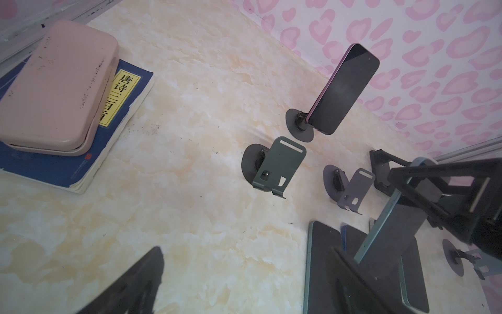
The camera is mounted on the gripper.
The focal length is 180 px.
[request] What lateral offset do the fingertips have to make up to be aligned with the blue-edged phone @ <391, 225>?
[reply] 175 mm to the right.
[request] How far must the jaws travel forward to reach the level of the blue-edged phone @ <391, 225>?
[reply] Approx. 87 mm.
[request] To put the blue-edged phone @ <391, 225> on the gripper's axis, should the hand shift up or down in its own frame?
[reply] Down.
